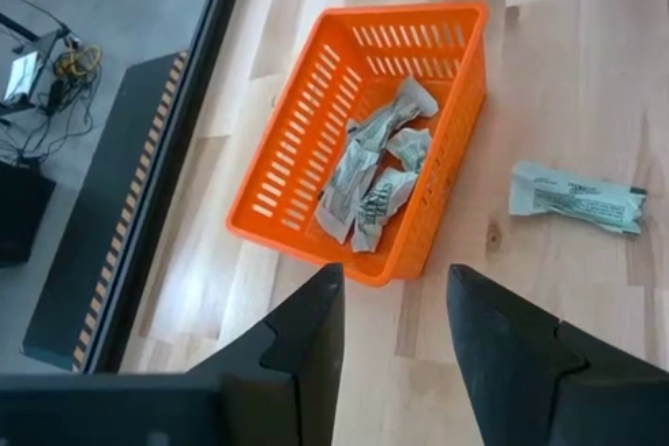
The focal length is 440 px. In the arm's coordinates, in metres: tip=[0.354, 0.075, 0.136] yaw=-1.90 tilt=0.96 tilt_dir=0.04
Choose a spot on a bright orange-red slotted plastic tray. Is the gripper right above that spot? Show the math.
Bright orange-red slotted plastic tray: at (372, 45)
Spot straight below the gripper: (504, 364)
Error right in the image ≈ -0.041 m
Error up in the image ≈ 0.190 m
Image right, in the arm's axes = (cos(yaw), sin(yaw)) = (cos(-1.90), sin(-1.90)) = (-0.323, -0.946)
Image up, in the arm's axes = (-sin(yaw), cos(yaw)) = (0.946, -0.323)
Move = error right × image right + error up × image up = -0.041 × (-0.323, -0.946) + 0.190 × (0.946, -0.323) = (0.193, -0.023) m
New position = tip + move = (0.354, 0.075) + (0.193, -0.023) = (0.547, 0.052) m
Length of the move = √(0.193² + (-0.023)²) = 0.194 m
Lined up (within 0.02 m)? 0.194 ≥ 0.02, so no
